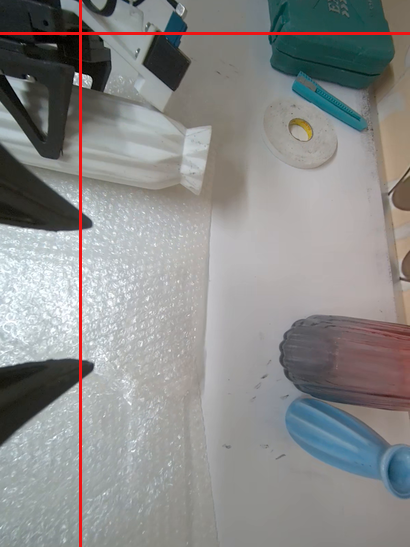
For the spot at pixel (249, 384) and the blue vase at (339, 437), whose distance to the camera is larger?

spot at pixel (249, 384)

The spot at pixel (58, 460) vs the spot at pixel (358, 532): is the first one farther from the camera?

No

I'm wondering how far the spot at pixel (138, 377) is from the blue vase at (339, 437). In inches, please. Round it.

8

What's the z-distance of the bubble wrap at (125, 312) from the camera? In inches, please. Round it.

11

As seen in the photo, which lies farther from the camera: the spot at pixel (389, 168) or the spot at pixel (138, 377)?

spot at pixel (389, 168)

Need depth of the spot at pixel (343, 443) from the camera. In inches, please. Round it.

8

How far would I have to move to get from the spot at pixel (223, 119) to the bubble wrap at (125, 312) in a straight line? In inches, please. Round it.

13

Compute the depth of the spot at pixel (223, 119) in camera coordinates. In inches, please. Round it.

15

